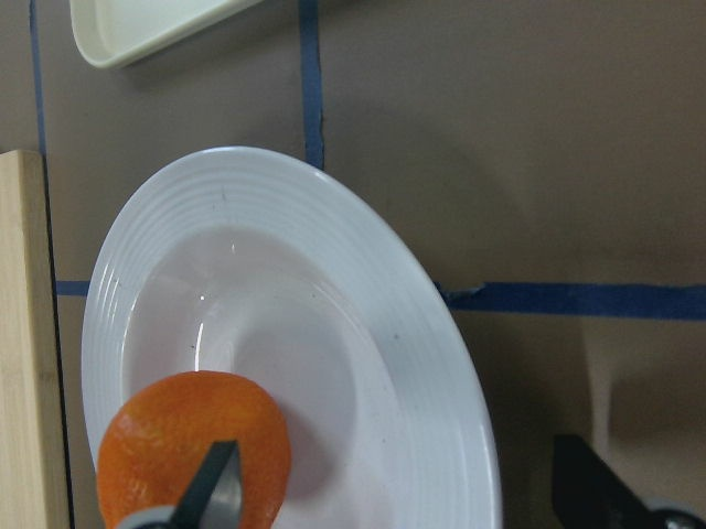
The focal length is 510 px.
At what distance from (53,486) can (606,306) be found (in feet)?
1.265

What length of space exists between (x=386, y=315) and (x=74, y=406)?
29.2 centimetres

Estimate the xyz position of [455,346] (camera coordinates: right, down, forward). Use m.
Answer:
(0.028, 0.023, 0.144)

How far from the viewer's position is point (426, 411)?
6.07 inches

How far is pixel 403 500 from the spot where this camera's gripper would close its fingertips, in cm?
2.5

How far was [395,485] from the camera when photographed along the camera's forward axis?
0.180 meters

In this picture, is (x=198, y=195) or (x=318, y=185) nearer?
(x=318, y=185)

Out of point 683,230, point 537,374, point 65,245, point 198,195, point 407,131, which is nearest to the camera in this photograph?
point 683,230

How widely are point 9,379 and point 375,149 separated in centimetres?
35.3

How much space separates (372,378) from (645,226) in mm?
102

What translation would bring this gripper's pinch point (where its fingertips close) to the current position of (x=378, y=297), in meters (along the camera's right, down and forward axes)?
(-0.004, -0.047, 0.001)

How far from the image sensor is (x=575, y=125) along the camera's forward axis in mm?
154

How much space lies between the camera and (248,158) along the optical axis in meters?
0.188

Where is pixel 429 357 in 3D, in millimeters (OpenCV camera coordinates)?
(22, 27, 150)

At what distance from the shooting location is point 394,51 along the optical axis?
188 mm

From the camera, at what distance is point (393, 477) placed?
0.596 ft

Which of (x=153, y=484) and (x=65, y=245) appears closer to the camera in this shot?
(x=153, y=484)

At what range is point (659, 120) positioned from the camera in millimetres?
141

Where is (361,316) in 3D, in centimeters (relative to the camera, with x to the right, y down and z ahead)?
(0.2, 1.7, 16.8)

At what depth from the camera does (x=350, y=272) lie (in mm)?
168

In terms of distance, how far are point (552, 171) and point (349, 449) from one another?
0.127 metres

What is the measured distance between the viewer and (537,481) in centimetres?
16.7

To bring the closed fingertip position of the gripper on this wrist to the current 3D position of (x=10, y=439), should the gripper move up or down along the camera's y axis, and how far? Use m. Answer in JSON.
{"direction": "down", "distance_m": 0.077}

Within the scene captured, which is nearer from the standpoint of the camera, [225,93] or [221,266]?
[221,266]

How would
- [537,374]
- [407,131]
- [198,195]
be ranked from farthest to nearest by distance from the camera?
[198,195], [407,131], [537,374]

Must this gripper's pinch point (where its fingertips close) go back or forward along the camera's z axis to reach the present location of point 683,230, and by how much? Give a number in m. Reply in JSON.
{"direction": "back", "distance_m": 0.020}

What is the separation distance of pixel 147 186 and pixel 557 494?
0.637 feet
